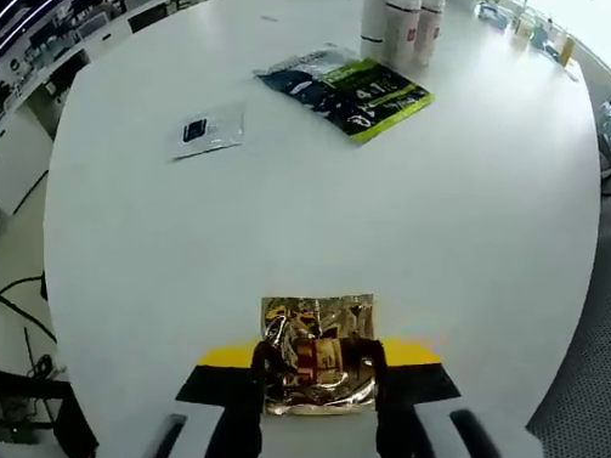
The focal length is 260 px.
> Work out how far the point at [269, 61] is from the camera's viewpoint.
0.257 m
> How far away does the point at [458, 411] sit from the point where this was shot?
0.046 m
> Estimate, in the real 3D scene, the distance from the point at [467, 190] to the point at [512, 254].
0.058 m
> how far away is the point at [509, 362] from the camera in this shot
0.103 m
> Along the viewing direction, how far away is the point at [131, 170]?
0.189 m
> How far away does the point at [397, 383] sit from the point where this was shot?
0.065 m
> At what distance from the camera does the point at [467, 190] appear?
0.160 m
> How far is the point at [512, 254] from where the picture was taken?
0.134 m
